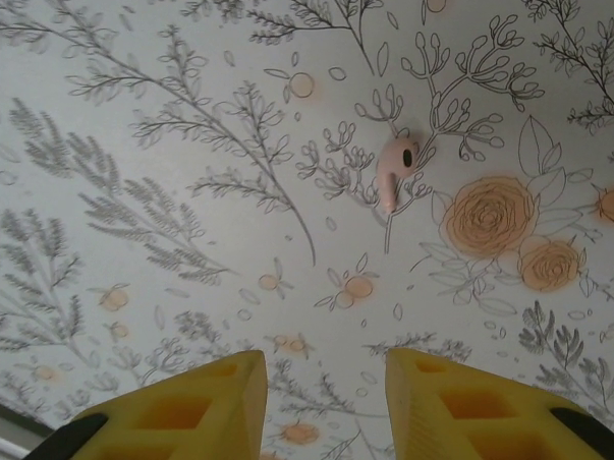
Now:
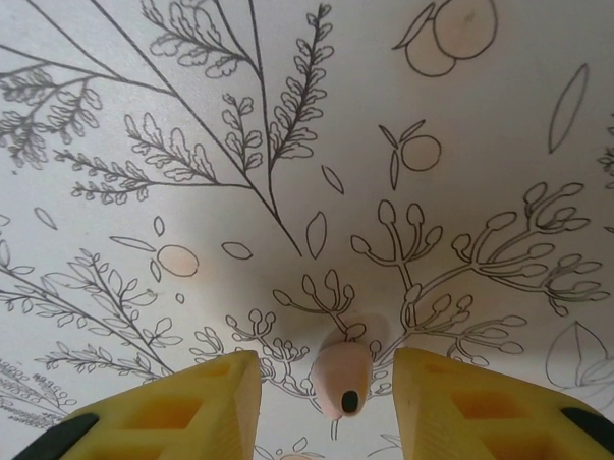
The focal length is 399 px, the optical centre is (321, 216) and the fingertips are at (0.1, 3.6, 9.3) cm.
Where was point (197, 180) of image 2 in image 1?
[321, 25]
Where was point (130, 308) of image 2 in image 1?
[264, 129]
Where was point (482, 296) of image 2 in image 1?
[475, 99]
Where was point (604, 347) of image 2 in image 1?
[549, 136]
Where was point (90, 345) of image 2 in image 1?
[229, 168]
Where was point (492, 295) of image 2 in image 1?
[480, 98]
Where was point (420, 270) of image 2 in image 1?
[439, 80]
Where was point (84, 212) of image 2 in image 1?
[253, 52]
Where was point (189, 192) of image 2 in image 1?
[316, 34]
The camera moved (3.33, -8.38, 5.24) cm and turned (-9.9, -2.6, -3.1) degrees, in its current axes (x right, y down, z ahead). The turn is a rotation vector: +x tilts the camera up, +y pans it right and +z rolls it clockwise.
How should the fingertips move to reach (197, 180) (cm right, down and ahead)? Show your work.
Match in image 1: (321, 25)
Lens distortion: small
Without the rotation = (321, 25) rotated by (9.9, 2.6, 3.1) degrees = (354, -68)
Shift in y = -68 - 180 = -248 px
Pixels from centre = -68 - 216 = -284 px
Depth = (focal length * move down - pixels from centre * move ahead) / shift = (399 * (-8.38) - (-284) * 5.24) / (-248) = (-3343.62 - (-1488.16)) / (-248) = -1855.46 / (-248) = 7.5 cm
Right of the camera = (x - centre x) * depth / focal length = (197 - 321) * 7.5 / 399 = -2.3 cm
Down from the camera = (y - centre y) * depth / focal length = (180 - 216) * 7.5 / 399 = -0.7 cm
Offset = (right, down, depth) - fingertips = (-2.3, -0.7, 7.5) - (0.1, 3.6, 9.3) = (-2.4, -4.3, -1.8) cm
Between the fingers? no
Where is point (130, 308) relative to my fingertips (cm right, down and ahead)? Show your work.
Match in image 1: (264, 129)
Lens distortion: small
Without the rotation = (264, 129) rotated by (9.9, 2.6, 3.1) degrees = (287, 51)
Shift in y = 51 - 308 = -257 px
Pixels from centre = 51 - 216 = -165 px
Depth = (focal length * move down - pixels from centre * move ahead) / shift = (399 * (-8.38) - (-165) * 5.24) / (-257) = (-3343.62 - (-864.6)) / (-257) = -2479.02 / (-257) = 9.6 cm
Right of the camera = (x - centre x) * depth / focal length = (130 - 321) * 9.6 / 399 = -4.6 cm
Down from the camera = (y - centre y) * depth / focal length = (308 - 216) * 9.6 / 399 = 2.2 cm
Offset = (right, down, depth) - fingertips = (-4.6, 2.2, 9.6) - (0.1, 3.6, 9.3) = (-4.7, -1.4, 0.3) cm
Between the fingers? maybe
